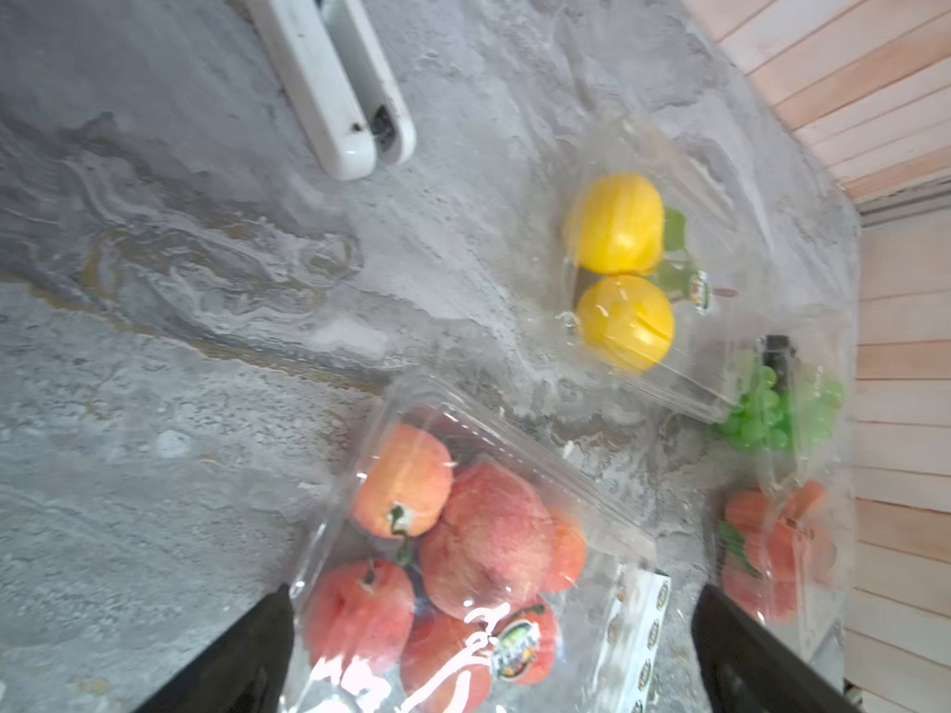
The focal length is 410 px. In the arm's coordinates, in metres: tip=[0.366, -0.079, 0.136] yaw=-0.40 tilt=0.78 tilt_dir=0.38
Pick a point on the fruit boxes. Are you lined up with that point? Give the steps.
Fruit boxes: pixel (466, 556)
Spot straight below the gripper: (371, 518)
Offset right in the image ~ 0.037 m
Offset up in the image ~ -0.018 m
Image right, in the arm's axes = (cos(yaw), sin(yaw)) = (cos(-0.40), sin(-0.40)) = (0.921, -0.389)
Image up, in the arm's axes = (-sin(yaw), cos(yaw)) = (0.389, 0.921)
Move = offset right * image right + offset up * image up = 0.037 * (0.921, -0.389) + (-0.018) * (0.389, 0.921) = (0.027, -0.031) m
Target = tip + move = (0.366, -0.079) + (0.027, -0.031) = (0.393, -0.110) m
Distance to move = sqrt(0.027**2 + (-0.031)**2) = 0.041 m
Lined up (within 0.02 m)? 0.041 >= 0.02, so no
